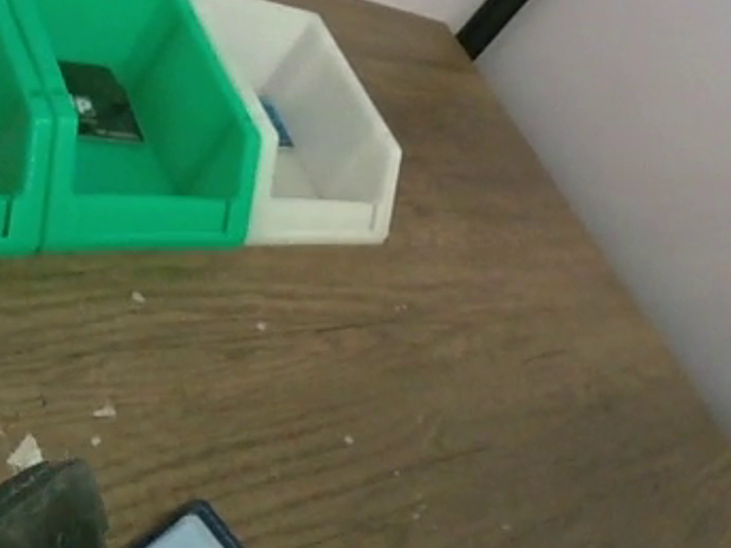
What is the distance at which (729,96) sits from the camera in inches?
31.63

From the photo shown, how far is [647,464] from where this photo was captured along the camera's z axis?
2.177 feet

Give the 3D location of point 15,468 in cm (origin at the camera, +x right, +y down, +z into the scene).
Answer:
(-14.8, 8.2, 38.8)

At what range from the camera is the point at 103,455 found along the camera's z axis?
41.3 cm

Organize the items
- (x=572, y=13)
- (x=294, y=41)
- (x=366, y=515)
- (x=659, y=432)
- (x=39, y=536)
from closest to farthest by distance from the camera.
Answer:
(x=39, y=536)
(x=366, y=515)
(x=294, y=41)
(x=659, y=432)
(x=572, y=13)

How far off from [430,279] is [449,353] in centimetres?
7.0

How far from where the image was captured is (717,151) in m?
0.815

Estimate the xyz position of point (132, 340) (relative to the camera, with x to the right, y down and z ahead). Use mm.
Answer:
(-120, 34, 461)

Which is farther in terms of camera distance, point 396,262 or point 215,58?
point 396,262

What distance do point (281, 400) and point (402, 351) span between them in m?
0.113

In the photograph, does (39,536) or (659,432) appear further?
(659,432)

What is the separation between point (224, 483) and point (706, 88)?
2.112ft

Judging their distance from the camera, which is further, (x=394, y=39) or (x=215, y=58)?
(x=394, y=39)

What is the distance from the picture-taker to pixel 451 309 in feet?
2.102

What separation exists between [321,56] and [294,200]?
15.1cm

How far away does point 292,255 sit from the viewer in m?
0.574

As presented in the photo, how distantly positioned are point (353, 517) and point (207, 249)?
18.4 centimetres

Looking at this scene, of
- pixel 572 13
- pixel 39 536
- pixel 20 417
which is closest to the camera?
pixel 39 536

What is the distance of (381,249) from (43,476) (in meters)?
0.547

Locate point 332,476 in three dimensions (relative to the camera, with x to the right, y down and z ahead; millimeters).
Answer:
(-17, 112, 480)

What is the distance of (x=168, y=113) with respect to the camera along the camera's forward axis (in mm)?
544

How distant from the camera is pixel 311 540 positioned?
0.447 m

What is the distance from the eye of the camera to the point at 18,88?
41.6cm
